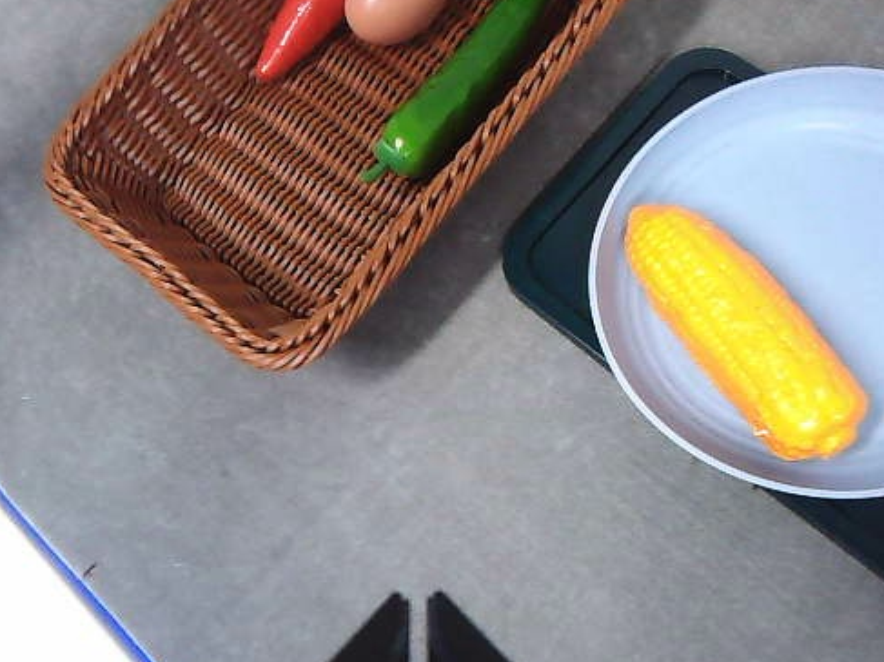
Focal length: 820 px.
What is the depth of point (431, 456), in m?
0.40
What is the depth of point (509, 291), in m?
0.41
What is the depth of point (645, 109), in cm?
41.8
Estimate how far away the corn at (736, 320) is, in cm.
35.5
